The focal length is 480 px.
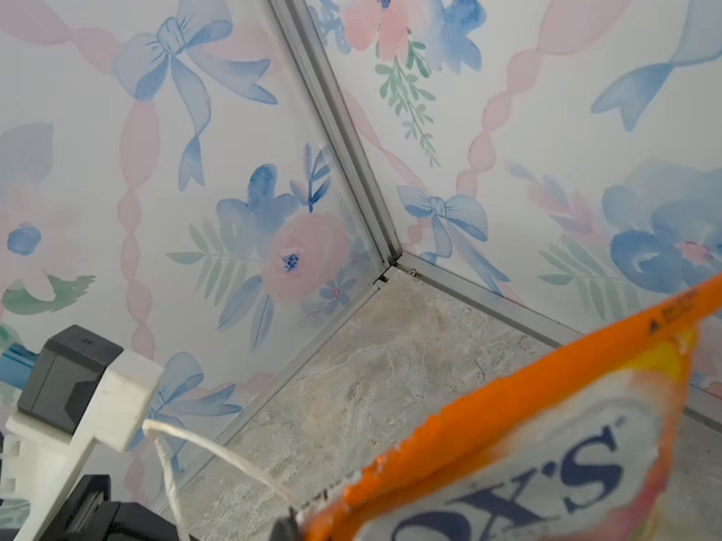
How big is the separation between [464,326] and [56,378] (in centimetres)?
48.5

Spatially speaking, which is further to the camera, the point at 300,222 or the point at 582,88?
the point at 300,222

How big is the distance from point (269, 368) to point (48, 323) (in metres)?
0.308

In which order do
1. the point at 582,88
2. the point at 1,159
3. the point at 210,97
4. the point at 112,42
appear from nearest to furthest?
the point at 582,88 → the point at 1,159 → the point at 112,42 → the point at 210,97

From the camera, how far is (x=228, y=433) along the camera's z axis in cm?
67.2

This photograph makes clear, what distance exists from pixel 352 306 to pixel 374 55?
321mm

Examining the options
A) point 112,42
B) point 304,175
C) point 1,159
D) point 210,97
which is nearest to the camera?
point 1,159

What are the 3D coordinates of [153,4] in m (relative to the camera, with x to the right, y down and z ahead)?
(-0.209, -0.249, 0.460)

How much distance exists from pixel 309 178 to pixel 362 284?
0.196 m

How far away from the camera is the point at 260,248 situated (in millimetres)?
627

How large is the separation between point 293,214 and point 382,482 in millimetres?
584

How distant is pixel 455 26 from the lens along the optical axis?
0.418 metres

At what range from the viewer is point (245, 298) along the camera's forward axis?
0.636 m

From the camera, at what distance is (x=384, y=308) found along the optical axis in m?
0.663

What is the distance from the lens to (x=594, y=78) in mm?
364

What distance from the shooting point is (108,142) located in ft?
1.526

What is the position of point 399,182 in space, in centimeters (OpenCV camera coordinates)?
(4.5, -10.7, 63.7)

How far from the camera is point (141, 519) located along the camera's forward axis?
0.210m

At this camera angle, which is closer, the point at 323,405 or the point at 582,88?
the point at 582,88

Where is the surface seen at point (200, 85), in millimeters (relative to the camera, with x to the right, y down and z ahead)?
(-180, -192, 514)

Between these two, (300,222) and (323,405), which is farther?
(300,222)

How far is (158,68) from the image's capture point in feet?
1.571

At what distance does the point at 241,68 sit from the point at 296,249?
0.767 feet
